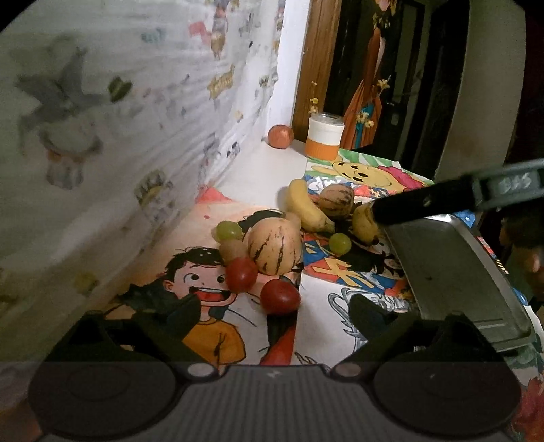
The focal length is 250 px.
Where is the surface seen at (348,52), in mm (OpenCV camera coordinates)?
(266, -650, 697)

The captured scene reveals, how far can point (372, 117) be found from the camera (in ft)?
3.85

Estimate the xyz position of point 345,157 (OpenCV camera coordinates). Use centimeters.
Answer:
(18.3, -19.8, 60.5)

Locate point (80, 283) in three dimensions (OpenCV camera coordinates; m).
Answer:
(-0.107, 0.026, 0.106)

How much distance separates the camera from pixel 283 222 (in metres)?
0.23

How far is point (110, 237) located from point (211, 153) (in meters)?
0.16

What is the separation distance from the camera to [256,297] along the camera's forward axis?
8.32 inches

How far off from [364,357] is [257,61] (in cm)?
40.7

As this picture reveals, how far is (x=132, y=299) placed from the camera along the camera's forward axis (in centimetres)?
17.4

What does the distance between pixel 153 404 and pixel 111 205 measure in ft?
0.39

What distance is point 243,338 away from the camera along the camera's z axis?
174mm

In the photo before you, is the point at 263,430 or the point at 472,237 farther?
the point at 472,237

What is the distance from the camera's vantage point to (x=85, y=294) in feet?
0.37

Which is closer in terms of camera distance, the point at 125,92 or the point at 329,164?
the point at 125,92

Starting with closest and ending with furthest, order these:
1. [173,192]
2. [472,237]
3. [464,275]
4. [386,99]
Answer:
1. [173,192]
2. [464,275]
3. [472,237]
4. [386,99]

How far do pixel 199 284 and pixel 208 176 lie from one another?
0.431ft

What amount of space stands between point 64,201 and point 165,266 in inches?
5.29

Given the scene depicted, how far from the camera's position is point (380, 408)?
1.66 inches

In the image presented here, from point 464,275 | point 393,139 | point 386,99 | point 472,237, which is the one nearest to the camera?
point 464,275

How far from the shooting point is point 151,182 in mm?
157

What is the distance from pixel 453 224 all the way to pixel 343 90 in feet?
2.17

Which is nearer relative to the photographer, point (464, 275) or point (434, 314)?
point (434, 314)

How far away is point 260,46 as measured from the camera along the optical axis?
0.32 meters
